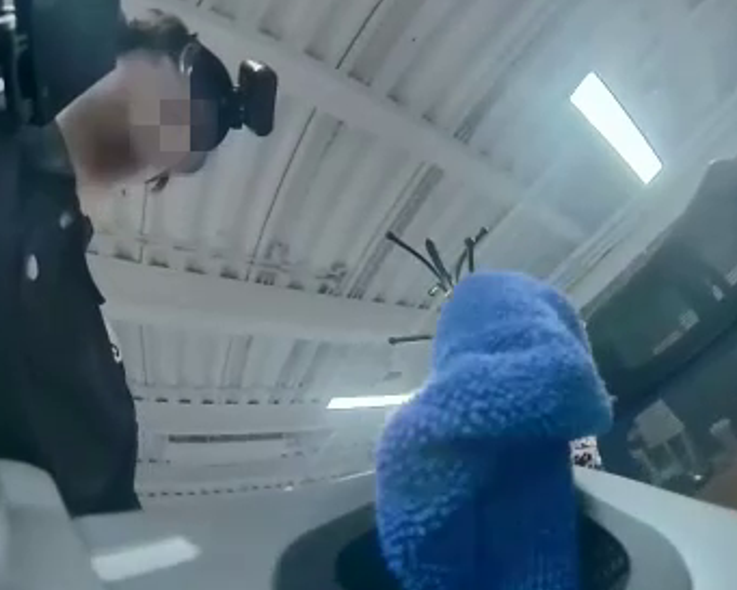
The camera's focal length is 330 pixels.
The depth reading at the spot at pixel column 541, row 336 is 5.6 centimetres.
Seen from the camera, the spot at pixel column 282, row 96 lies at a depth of 174.9 centimetres.
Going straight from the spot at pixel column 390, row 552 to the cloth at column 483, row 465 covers 2.4 centimetres.
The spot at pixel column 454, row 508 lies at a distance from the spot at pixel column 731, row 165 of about 39.5 centimetres.
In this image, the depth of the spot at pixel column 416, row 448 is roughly 5.3 centimetres.
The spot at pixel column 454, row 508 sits 4.8 centimetres from the camera.
